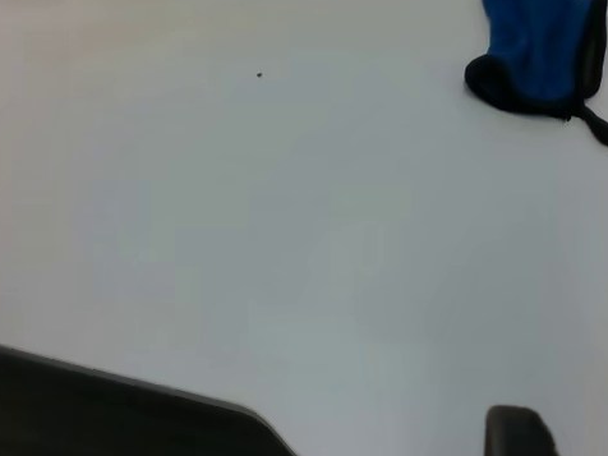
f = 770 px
nearer the camera? the spot at pixel x=233, y=391 or the spot at pixel x=105, y=63 spot at pixel x=233, y=391
nearer the camera? the spot at pixel x=583, y=424 or the spot at pixel x=65, y=225 spot at pixel x=583, y=424
nearer the camera? the spot at pixel x=196, y=371 or the spot at pixel x=211, y=79 spot at pixel x=196, y=371
Along the viewing direction, how far away is the spot at pixel x=418, y=334? Use inches. Number only. 19.4
